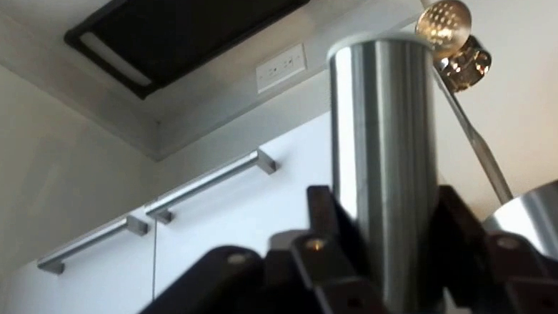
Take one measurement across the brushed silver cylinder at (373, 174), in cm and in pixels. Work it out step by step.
Real size ≈ 3.0 cm
Edge pixels: (332, 176), (437, 172)
Size in the image = √((437 − 332)² + (176 − 172)²) = 105 px
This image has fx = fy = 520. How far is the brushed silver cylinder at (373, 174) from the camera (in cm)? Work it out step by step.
Depth = focal length × real size / size in the image = 520 × 3.0 / 105 = 14.9 cm
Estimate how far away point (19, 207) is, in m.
0.902
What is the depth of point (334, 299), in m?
0.100
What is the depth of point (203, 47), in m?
1.113
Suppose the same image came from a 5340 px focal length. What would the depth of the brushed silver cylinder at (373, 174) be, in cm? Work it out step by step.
Depth = focal length × real size / size in the image = 5340 × 3.0 / 105 = 152.6 cm
